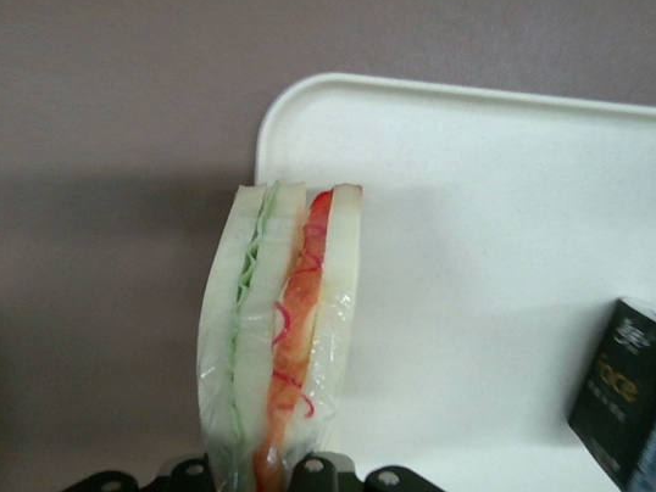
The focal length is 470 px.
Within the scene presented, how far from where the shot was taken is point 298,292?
13.7 centimetres

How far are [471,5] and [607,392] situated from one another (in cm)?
19.2

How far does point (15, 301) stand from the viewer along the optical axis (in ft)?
0.807

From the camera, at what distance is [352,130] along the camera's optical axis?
22.4 centimetres

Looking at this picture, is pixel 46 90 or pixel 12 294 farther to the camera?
pixel 12 294

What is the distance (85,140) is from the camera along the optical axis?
229mm

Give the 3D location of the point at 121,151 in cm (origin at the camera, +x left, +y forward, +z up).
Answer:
(10.1, 23.0, 4.6)

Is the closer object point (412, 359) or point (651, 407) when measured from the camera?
point (651, 407)

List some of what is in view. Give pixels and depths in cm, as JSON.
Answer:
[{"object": "sandwich", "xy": [283, 336], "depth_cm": 13.0}]

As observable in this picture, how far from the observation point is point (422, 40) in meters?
0.217

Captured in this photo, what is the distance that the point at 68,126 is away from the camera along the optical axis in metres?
0.228

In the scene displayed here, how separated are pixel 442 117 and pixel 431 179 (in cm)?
2.9

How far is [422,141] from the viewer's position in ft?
0.736

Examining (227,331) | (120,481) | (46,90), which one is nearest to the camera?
(120,481)

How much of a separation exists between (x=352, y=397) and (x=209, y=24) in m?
0.198

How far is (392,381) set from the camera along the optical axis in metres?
0.249

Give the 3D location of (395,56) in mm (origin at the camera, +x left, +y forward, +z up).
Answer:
(-31, 218, 88)
